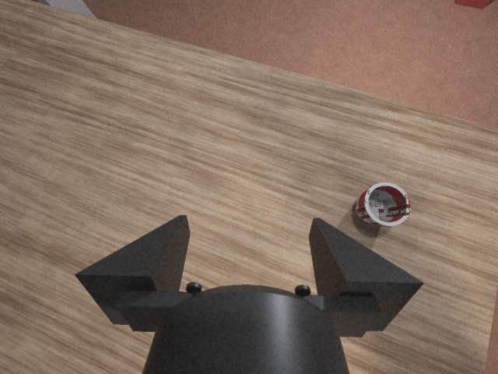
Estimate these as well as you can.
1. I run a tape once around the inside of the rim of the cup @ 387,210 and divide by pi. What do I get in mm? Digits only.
44
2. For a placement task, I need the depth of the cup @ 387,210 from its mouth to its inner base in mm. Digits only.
41
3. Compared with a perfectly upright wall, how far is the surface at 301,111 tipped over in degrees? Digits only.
90
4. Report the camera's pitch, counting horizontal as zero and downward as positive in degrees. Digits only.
77
